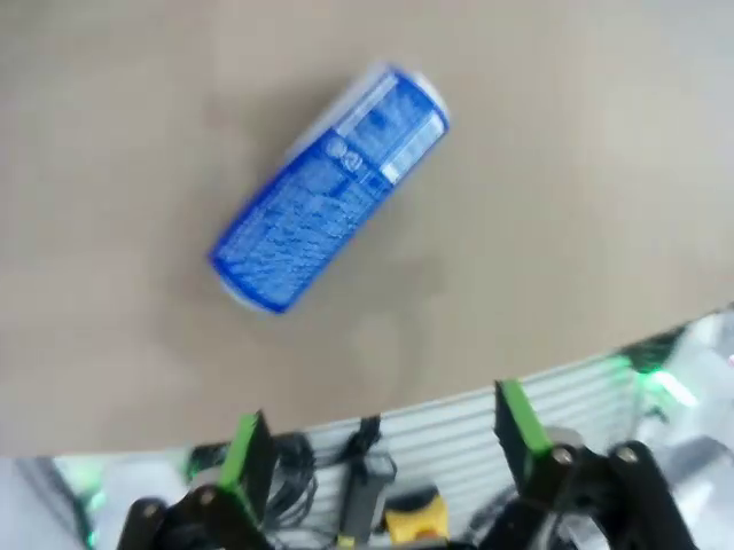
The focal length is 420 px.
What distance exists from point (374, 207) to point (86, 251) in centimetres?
17.5

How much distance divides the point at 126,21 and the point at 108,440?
0.286 metres

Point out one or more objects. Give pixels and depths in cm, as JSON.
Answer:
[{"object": "can", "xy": [330, 190], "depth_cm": 18.7}]

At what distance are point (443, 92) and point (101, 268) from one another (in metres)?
0.234

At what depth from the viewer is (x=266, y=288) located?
0.194m

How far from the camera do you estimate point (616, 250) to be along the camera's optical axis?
0.983 feet

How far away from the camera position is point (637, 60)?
25.0cm

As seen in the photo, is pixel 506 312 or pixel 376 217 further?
pixel 506 312

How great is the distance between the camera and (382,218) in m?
0.249

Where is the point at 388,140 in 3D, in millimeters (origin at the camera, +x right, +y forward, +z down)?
(10, 185, -65)

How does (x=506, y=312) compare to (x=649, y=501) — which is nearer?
(x=649, y=501)

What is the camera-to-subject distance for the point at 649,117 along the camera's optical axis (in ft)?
0.879

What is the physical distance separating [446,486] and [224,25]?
1.943 feet

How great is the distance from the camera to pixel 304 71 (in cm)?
21.1

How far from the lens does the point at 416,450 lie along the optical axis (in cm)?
50.6

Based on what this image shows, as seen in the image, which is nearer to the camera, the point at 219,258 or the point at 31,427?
the point at 219,258

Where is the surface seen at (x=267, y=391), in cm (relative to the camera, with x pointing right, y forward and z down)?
(-6.7, 26.9, 7.4)

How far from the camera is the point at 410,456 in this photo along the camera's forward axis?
0.506 meters
